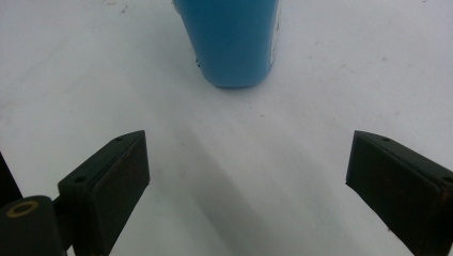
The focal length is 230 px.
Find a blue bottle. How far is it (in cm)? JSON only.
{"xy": [232, 26], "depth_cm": 9.7}
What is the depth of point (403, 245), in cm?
11.5
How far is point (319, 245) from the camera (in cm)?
11.8
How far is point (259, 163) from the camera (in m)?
0.13
